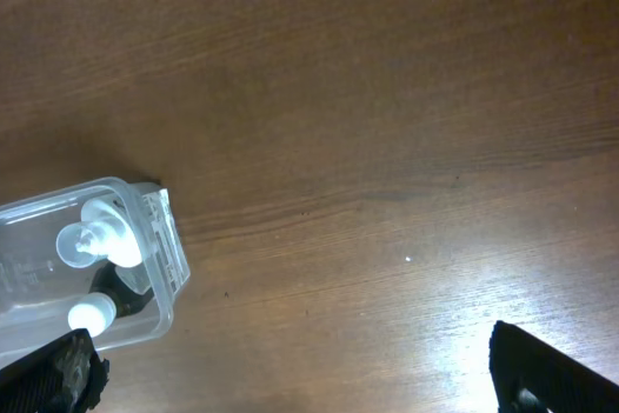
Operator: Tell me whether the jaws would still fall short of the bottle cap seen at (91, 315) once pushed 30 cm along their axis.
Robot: no
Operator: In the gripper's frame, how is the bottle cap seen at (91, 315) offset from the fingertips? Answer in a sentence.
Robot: In the end effector's frame, the offset from the fingertips to the bottle cap seen at (91, 315) is 14.3 cm left, 12.2 cm down and 15.7 cm forward.
